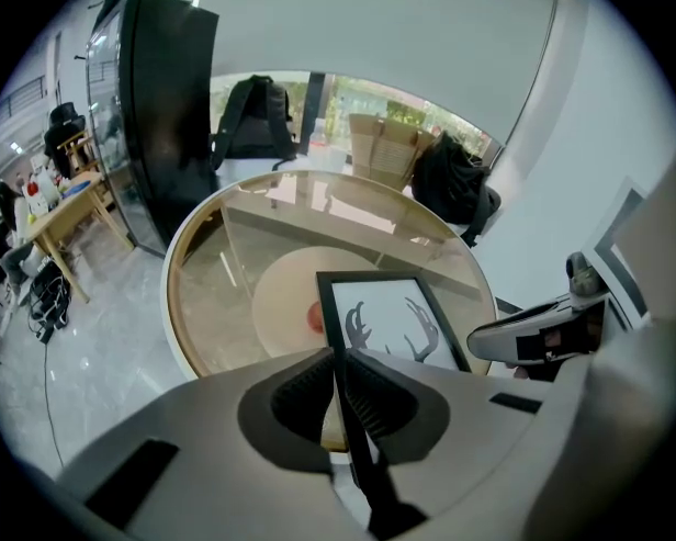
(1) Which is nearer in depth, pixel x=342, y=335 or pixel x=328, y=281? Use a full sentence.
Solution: In the comparison between pixel x=342, y=335 and pixel x=328, y=281, the closer to the camera is pixel x=342, y=335.
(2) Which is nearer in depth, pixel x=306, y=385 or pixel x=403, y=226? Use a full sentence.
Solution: In the comparison between pixel x=306, y=385 and pixel x=403, y=226, the closer to the camera is pixel x=306, y=385.
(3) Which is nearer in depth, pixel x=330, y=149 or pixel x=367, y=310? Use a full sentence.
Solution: In the comparison between pixel x=330, y=149 and pixel x=367, y=310, the closer to the camera is pixel x=367, y=310.
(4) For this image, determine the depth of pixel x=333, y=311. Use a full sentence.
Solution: Looking through the camera, pixel x=333, y=311 is about 0.157m away.
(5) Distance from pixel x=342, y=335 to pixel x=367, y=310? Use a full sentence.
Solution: The real-world distance between pixel x=367, y=310 and pixel x=342, y=335 is approximately 0.033m.
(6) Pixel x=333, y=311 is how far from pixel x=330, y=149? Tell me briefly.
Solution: Straight-line distance, pixel x=330, y=149 to pixel x=333, y=311: 0.666m.
